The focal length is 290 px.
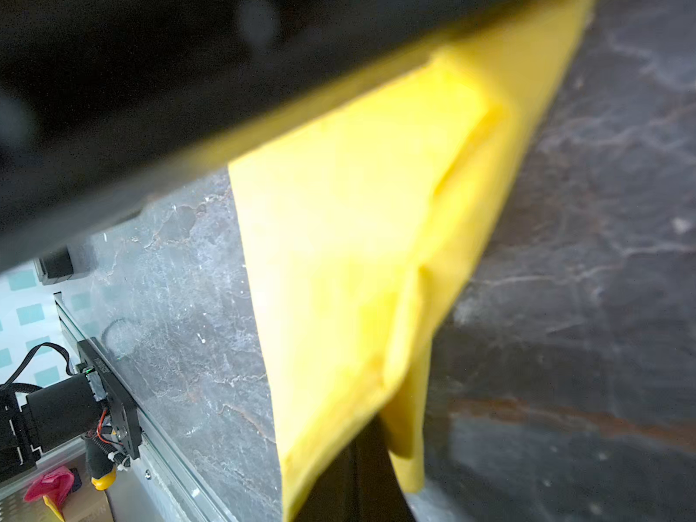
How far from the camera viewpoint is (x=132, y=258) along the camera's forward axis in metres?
0.23

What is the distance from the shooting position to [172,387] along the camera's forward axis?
0.739 feet

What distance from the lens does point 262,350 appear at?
0.13 metres

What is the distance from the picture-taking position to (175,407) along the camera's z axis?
231 millimetres

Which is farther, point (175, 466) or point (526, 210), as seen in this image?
point (175, 466)

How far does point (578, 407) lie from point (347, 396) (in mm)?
59

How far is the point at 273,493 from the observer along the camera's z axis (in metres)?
0.16

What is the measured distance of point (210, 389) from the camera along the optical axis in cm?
18.1

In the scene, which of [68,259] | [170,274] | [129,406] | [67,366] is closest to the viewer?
[170,274]

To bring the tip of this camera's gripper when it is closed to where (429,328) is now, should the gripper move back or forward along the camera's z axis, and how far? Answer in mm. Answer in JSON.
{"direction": "back", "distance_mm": 19}

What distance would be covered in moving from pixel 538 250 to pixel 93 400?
0.46 m

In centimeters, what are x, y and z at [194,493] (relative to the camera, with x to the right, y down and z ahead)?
(-12.1, 17.3, 24.2)

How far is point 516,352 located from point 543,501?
0.04m

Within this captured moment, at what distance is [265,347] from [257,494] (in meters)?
0.10

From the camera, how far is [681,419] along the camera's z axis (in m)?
0.05

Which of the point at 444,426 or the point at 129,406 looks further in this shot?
the point at 129,406

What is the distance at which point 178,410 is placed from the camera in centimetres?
22.7

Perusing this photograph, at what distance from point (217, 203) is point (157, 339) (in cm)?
15.0

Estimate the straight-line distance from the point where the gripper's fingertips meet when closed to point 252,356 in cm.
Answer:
6.5

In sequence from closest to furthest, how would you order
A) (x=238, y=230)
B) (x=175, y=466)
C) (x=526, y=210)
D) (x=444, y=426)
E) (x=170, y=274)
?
(x=526, y=210)
(x=444, y=426)
(x=238, y=230)
(x=170, y=274)
(x=175, y=466)

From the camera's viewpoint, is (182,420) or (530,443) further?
(182,420)

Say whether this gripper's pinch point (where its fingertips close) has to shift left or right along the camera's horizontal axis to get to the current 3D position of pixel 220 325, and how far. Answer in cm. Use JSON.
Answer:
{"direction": "left", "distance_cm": 6.8}

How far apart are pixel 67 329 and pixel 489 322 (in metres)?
0.70

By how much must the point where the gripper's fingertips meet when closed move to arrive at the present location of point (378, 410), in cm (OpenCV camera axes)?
(0.7, -0.8, -1.3)

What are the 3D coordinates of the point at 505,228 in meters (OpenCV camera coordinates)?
(0.034, -0.007, 0.062)

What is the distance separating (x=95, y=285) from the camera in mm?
321

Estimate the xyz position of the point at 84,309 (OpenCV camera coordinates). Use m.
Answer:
(-0.339, 0.057, 0.388)
